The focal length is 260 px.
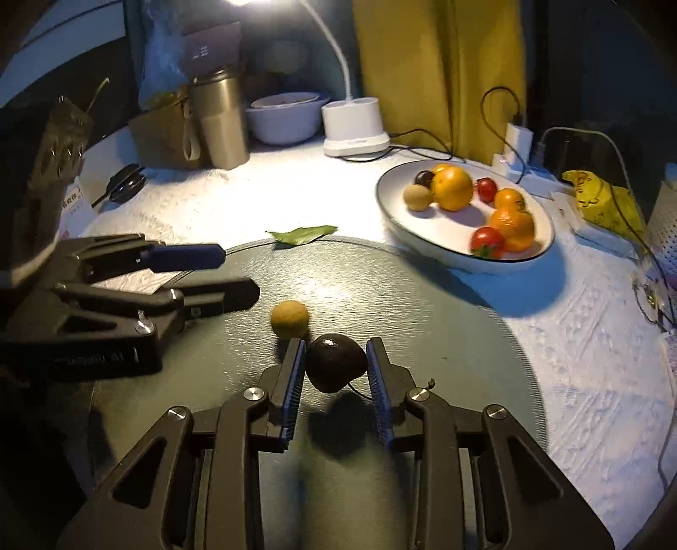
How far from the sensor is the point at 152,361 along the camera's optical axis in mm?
71

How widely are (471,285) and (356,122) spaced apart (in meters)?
0.314

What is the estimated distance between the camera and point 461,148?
348 mm

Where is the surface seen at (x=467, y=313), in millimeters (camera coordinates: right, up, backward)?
(88, -25, -159)

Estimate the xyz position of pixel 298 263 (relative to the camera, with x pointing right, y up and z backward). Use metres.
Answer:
(-0.030, 0.010, -0.205)

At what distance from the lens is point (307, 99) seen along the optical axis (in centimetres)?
41.0

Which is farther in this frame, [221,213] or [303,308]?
[221,213]

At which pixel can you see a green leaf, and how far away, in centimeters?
[303,234], 23.1 centimeters

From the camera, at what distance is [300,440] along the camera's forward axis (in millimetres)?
114

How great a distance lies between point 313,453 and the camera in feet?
0.357

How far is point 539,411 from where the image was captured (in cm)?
10.2

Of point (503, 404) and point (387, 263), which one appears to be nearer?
point (503, 404)

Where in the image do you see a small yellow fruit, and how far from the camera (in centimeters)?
(289, 318), 14.6 centimeters

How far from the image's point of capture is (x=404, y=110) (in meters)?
0.351

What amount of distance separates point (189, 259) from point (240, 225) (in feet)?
0.354

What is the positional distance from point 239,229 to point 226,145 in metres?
0.185

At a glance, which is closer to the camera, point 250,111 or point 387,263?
point 387,263

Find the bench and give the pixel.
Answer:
[593,402]

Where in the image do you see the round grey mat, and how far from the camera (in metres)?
(423,305), 0.168 metres

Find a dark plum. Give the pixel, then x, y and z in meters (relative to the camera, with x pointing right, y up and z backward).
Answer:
(337, 367), at (0.000, -0.040, -0.110)

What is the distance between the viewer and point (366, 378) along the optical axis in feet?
0.447

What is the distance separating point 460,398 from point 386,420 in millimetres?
75

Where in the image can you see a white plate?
(394, 212)
